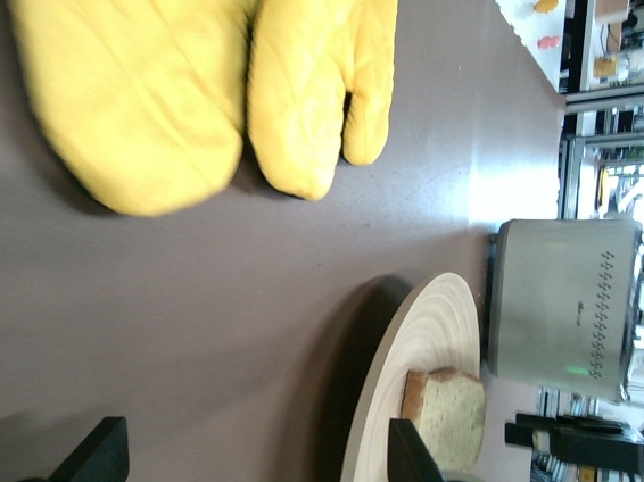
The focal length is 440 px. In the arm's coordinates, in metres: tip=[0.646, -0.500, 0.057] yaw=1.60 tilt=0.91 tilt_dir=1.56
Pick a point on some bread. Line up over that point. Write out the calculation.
Bread: pixel (451, 412)
Where the gripper would land: (168, 410)
Error right in the picture ≈ 0.267 m
Error up in the picture ≈ -0.088 m
Picture right, in the arm's axes = (cos(yaw), sin(yaw)) = (cos(1.60), sin(1.60)) = (-0.029, 1.000)
Picture up, in the arm's axes = (-sin(yaw), cos(yaw)) = (-1.000, -0.029)
Move = error right * picture right + error up * picture up = 0.267 * (-0.029, 1.000) + (-0.088) * (-1.000, -0.029) = (0.080, 0.270) m
Target = tip + move = (0.646, -0.500) + (0.080, 0.270) = (0.726, -0.230) m
Distance to move = sqrt(0.080^2 + 0.270^2) = 0.282 m
Lined up to begin with (within 0.02 m)? 0.282 >= 0.02, so no
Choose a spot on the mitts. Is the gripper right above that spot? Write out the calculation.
Mitts: pixel (204, 91)
Where the gripper would land: (168, 410)
Error right in the picture ≈ 0.010 m
Error up in the picture ≈ 0.135 m
Picture right, in the arm's axes = (cos(yaw), sin(yaw)) = (cos(1.60), sin(1.60)) = (-0.029, 1.000)
Picture up, in the arm's axes = (-sin(yaw), cos(yaw)) = (-1.000, -0.029)
Move = error right * picture right + error up * picture up = 0.010 * (-0.029, 1.000) + 0.135 * (-1.000, -0.029) = (-0.135, 0.006) m
Target = tip + move = (0.646, -0.500) + (-0.135, 0.006) = (0.511, -0.494) m
Distance to move = sqrt((-0.135)^2 + 0.006^2) = 0.135 m
Lined up (within 0.02 m)? 0.135 >= 0.02, so no
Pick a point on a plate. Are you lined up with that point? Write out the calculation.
Plate: pixel (418, 364)
Where the gripper would land: (168, 410)
Error right in the picture ≈ 0.235 m
Error up in the picture ≈ -0.038 m (measured in the arm's xy plane; from this camera angle, the point appears above the landing spot)
Picture right, in the arm's axes = (cos(yaw), sin(yaw)) = (cos(1.60), sin(1.60)) = (-0.029, 1.000)
Picture up, in the arm's axes = (-sin(yaw), cos(yaw)) = (-1.000, -0.029)
Move = error right * picture right + error up * picture up = 0.235 * (-0.029, 1.000) + (-0.038) * (-1.000, -0.029) = (0.031, 0.236) m
Target = tip + move = (0.646, -0.500) + (0.031, 0.236) = (0.677, -0.264) m
Distance to move = sqrt(0.031^2 + 0.236^2) = 0.238 m
Lined up (within 0.02 m)? 0.238 >= 0.02, so no
